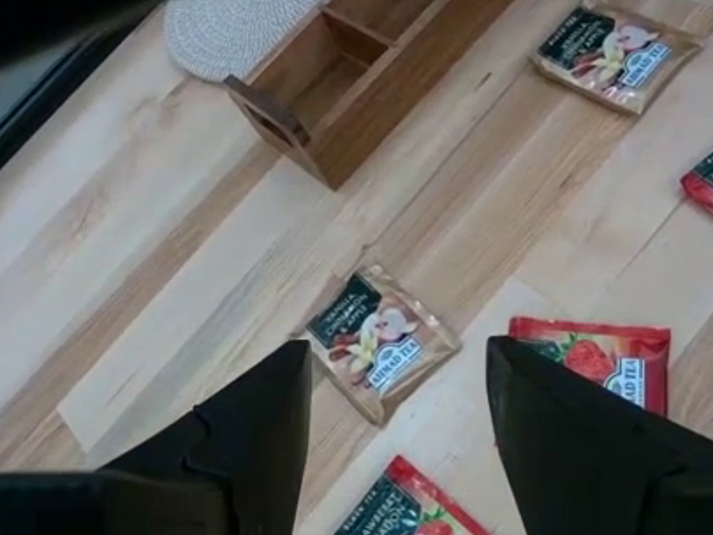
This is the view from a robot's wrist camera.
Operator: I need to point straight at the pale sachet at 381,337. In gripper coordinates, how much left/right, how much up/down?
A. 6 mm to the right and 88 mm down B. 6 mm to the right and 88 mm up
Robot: A
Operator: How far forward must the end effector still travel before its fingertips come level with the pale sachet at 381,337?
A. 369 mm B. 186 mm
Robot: B
